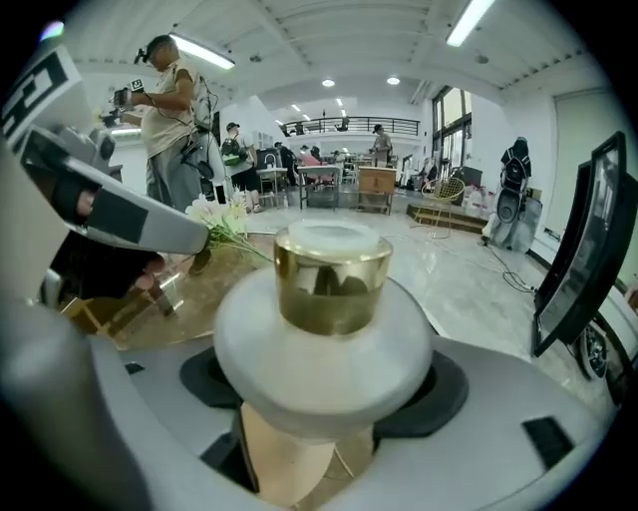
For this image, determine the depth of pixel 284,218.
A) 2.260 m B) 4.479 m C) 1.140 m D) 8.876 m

A)

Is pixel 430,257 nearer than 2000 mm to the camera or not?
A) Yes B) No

A)

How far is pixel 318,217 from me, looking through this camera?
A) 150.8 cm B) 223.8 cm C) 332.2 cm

B)

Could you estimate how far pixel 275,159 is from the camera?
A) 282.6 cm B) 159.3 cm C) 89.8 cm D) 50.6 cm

A)

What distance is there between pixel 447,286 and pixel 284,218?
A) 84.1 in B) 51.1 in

A)

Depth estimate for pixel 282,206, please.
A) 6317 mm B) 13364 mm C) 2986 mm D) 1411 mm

C)

